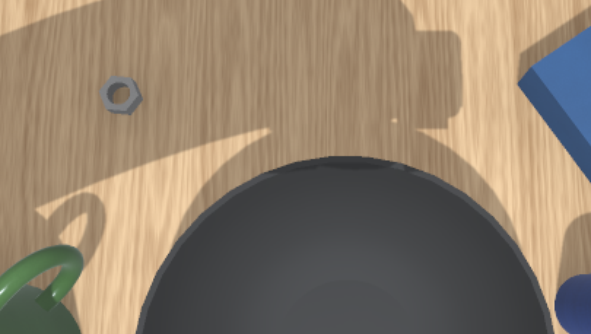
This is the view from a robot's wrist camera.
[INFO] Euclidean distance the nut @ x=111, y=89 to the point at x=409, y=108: 6.6 inches.
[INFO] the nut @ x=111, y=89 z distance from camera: 16.6 inches.
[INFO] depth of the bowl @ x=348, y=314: 15.5 inches.
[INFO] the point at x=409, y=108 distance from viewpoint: 16.2 inches.
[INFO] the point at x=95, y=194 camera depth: 16.5 inches.
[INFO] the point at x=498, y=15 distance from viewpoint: 16.4 inches.
